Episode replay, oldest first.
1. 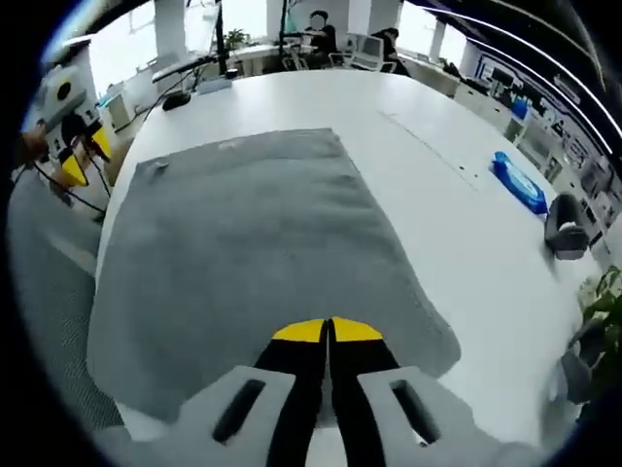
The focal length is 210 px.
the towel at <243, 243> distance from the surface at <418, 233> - 0.179 m.
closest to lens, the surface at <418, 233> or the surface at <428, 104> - The surface at <418, 233>.
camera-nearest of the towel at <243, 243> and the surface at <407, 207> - The towel at <243, 243>.
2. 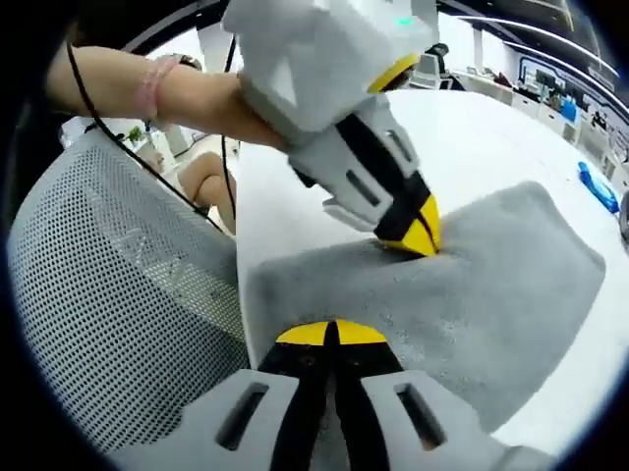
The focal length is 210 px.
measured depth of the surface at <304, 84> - 0.062 m.
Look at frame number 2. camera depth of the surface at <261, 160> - 0.333 m.
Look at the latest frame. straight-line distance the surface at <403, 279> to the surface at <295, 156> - 0.103 m.
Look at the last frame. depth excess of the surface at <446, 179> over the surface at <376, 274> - 0.085 m.
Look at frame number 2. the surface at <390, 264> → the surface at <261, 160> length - 0.285 m.
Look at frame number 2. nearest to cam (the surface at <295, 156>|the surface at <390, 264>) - The surface at <295, 156>.
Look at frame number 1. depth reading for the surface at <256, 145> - 0.279 m.
